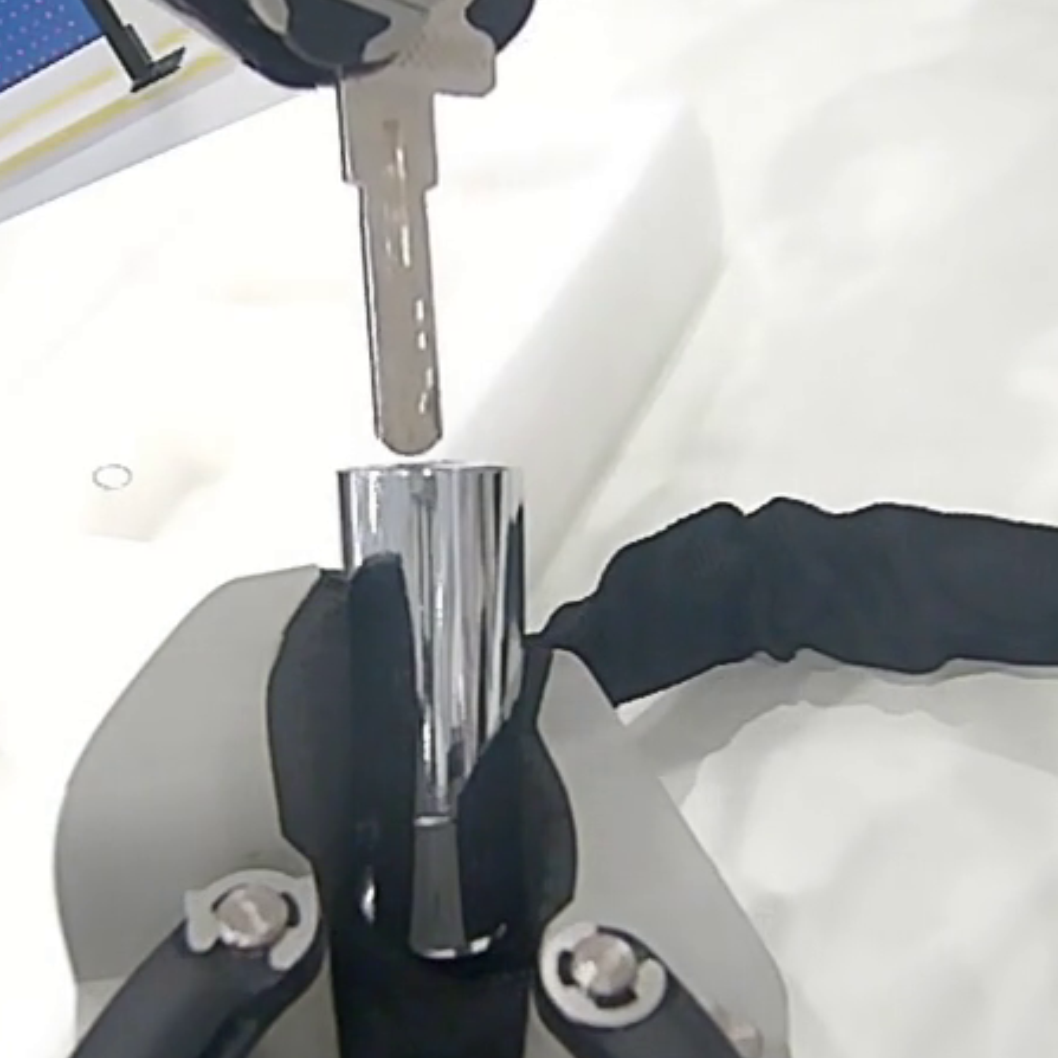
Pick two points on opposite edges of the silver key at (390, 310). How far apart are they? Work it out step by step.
Actual size ≈ 3.7 cm
Edge pixels: (385, 76), (394, 452)
Size in the image = √((394 - 385)² + (452 - 76)²) = 376 px
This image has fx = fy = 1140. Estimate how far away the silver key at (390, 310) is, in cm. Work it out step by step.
Distance from the camera = focal length × actual size / size in the image = 1140 × 3.7 / 376 = 11.2 cm
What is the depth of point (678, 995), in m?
0.09
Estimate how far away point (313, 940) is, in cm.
8.9
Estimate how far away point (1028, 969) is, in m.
0.17
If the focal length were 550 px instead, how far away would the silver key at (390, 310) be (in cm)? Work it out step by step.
Distance from the camera = focal length × actual size / size in the image = 550 × 3.7 / 376 = 5.4 cm
